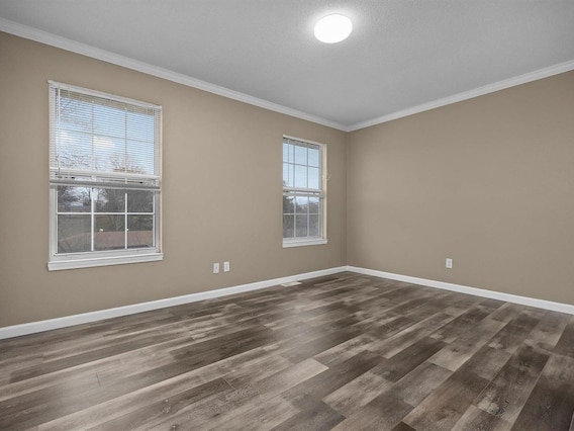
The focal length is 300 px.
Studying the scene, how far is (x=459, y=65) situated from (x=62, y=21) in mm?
3790

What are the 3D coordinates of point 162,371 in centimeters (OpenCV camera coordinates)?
(-83, 104, 198)

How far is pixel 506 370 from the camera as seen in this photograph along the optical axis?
2.03 meters

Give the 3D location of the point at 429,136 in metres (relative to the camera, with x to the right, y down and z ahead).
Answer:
(2.06, -1.14, 4.34)

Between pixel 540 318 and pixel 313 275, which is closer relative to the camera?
pixel 540 318

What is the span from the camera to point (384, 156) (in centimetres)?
490

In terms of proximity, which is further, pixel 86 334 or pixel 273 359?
pixel 86 334

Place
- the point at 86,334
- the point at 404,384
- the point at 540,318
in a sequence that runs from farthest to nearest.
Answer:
1. the point at 540,318
2. the point at 86,334
3. the point at 404,384

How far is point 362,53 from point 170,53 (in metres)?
1.91

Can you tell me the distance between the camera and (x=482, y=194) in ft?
12.5

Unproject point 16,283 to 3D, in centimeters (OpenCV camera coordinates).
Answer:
(-231, 58, 252)

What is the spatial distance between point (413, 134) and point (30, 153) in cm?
463

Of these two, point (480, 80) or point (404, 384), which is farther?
point (480, 80)

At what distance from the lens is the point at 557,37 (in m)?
2.72

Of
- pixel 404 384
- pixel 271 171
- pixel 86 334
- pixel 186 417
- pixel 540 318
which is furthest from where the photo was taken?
pixel 271 171

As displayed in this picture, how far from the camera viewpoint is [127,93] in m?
3.09

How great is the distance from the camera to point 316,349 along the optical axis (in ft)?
7.62

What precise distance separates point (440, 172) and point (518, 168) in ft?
2.96

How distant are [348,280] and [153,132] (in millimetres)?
3395

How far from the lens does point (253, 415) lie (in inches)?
61.6

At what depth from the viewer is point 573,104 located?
3.18m

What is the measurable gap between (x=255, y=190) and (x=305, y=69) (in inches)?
65.2

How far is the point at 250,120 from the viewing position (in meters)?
4.10
